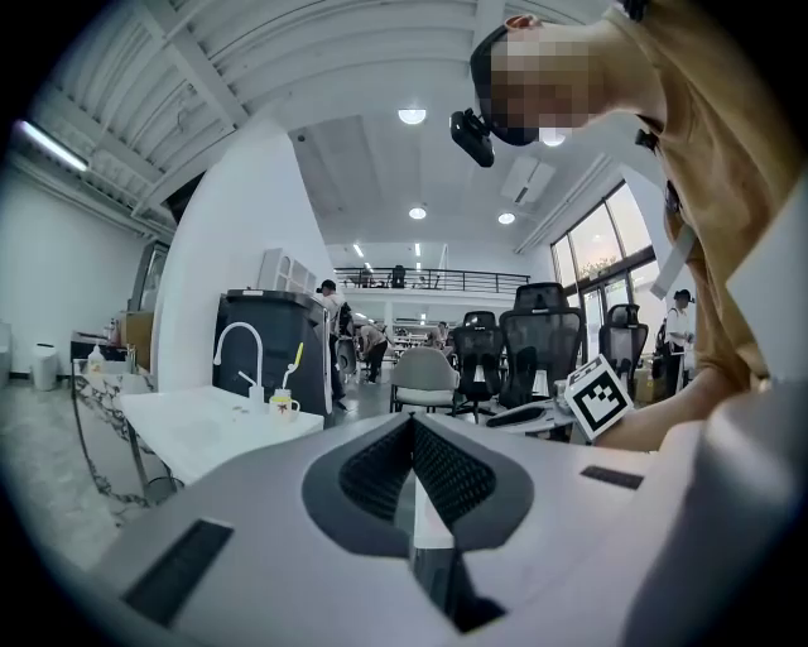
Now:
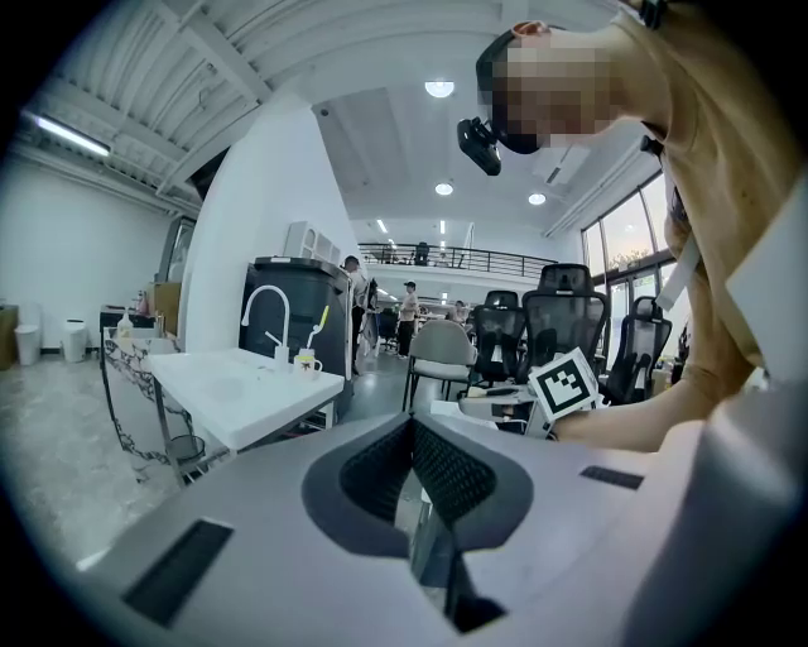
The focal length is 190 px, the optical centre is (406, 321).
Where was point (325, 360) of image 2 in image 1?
[302, 398]
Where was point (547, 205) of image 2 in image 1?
[516, 223]
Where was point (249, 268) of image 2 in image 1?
[221, 300]
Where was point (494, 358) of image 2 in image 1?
[476, 378]
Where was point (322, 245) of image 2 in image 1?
[298, 272]
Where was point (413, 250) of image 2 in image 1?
[389, 273]
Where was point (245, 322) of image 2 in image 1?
[217, 361]
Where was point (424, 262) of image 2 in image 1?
[401, 284]
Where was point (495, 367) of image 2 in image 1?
[478, 387]
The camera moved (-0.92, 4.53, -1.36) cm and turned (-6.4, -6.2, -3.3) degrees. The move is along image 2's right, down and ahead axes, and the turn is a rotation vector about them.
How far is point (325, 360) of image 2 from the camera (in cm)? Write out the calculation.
In image 1: (302, 398)
Lens distortion: too large to triangulate
Depth ~ 104.4 cm
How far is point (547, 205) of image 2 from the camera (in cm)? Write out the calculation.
In image 1: (516, 223)
Lens distortion: too large to triangulate
Depth ~ 459.1 cm
